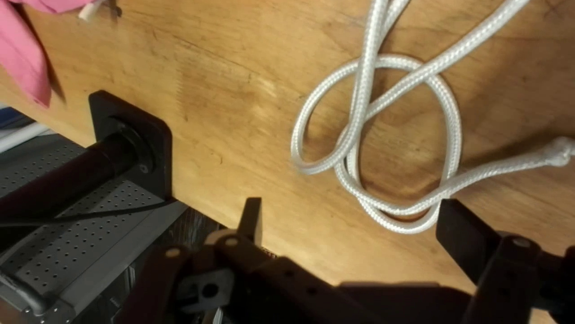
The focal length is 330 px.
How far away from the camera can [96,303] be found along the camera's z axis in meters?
0.845

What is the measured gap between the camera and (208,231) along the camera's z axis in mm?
1595

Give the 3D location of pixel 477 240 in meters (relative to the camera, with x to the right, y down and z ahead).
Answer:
(0.073, 0.029, 0.127)

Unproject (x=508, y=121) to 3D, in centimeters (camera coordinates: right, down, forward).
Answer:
(10.0, -1.9, 15.0)

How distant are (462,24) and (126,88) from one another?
0.227 meters

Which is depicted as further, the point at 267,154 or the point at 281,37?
the point at 267,154

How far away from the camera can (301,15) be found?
0.165m

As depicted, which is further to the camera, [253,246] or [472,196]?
[472,196]

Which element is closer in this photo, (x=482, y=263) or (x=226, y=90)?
(x=482, y=263)

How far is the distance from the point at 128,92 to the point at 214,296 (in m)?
0.197

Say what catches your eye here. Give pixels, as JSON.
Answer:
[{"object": "thin white cord", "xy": [367, 67]}]

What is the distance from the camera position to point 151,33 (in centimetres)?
21.3

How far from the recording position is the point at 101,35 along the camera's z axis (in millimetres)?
233

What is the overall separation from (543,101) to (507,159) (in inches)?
1.18

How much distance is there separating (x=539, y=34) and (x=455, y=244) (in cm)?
9.0

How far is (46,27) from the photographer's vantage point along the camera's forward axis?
25.4 centimetres

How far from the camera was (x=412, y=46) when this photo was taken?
0.151 meters

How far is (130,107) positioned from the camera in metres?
0.257
